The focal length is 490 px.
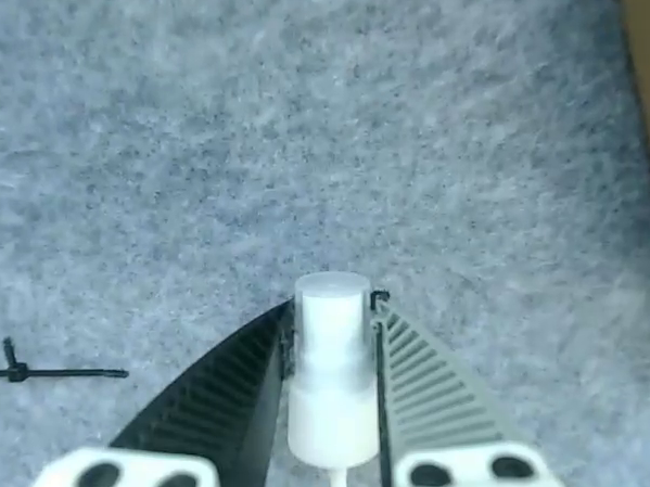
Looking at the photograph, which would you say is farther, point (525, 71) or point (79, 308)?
point (79, 308)

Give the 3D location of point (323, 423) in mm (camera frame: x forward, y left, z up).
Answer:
(125, 0, -46)

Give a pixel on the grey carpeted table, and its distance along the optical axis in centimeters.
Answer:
(189, 149), 12.8 centimeters

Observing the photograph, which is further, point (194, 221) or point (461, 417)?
point (194, 221)

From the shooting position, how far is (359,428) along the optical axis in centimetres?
12.5

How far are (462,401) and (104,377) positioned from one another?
10.9cm

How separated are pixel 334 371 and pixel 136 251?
0.07m

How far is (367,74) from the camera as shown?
0.12 meters

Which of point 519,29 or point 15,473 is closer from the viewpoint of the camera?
point 519,29

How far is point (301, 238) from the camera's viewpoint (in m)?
0.13

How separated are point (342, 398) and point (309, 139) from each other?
0.07 metres

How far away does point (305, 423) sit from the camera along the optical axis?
0.416 feet

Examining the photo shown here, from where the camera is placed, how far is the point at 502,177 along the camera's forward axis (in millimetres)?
124

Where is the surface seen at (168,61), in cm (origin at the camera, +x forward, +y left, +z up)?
(12.3, 3.9, 4.6)

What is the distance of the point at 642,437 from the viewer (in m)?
0.14

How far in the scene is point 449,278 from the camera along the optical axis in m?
0.13

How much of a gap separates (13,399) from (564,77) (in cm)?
18.2

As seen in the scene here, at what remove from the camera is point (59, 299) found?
0.14 metres
